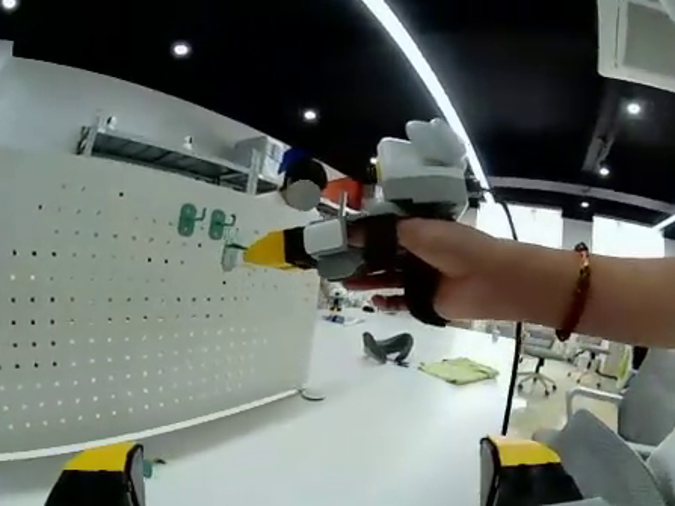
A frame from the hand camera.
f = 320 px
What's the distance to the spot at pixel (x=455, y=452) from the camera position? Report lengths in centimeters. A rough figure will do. 43 centimeters
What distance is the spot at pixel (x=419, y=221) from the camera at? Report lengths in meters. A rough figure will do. 0.22 meters
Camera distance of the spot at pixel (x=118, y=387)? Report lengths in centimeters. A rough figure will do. 32 centimeters
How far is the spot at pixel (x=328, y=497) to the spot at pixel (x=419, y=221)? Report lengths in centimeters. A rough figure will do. 33 centimeters
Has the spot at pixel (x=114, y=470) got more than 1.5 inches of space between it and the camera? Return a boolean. true
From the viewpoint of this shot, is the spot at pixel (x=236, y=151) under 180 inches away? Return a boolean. true
